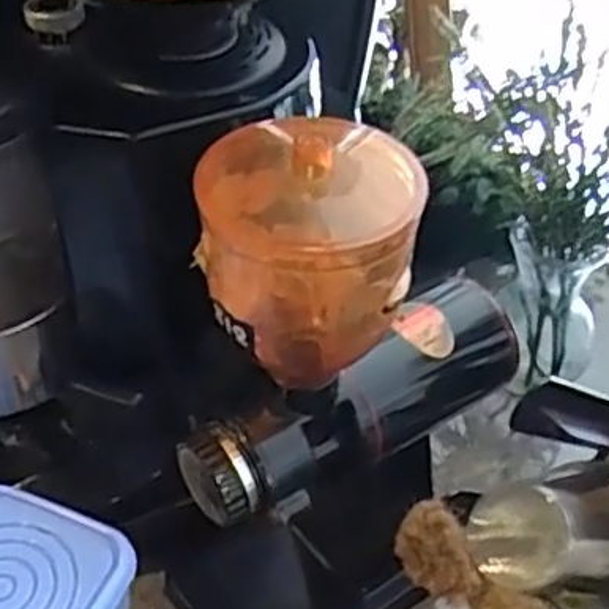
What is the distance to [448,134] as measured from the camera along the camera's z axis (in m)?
0.813

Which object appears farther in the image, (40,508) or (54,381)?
(54,381)

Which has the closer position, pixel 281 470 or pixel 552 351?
pixel 281 470

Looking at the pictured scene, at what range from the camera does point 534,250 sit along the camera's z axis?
71.7cm

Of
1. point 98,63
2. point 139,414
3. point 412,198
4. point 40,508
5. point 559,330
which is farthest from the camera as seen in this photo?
point 559,330

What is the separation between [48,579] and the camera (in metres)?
0.441

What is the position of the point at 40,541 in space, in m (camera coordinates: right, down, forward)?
(-0.132, 0.118, 0.454)

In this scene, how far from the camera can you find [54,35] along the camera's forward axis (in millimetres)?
518

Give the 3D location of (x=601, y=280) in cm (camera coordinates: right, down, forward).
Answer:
(30.4, -2.5, 95.5)

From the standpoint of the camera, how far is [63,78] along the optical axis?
506 mm

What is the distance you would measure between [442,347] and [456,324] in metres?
0.039

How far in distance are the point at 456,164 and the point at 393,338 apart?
31.6 cm

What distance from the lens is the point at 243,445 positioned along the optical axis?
508 mm

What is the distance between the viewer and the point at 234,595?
680 millimetres

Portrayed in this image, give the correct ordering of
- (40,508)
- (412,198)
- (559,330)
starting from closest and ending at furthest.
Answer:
(412,198)
(40,508)
(559,330)

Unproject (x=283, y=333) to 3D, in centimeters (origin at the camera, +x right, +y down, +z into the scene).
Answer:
(-1.1, 1.5, 47.0)

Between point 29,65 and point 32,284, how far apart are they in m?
0.120

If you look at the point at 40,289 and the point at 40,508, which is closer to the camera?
the point at 40,508

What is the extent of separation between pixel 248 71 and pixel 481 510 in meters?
0.273

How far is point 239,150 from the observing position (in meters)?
0.453

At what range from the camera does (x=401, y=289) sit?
429 millimetres

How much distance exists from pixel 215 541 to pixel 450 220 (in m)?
0.417

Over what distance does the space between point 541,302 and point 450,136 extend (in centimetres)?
16.9
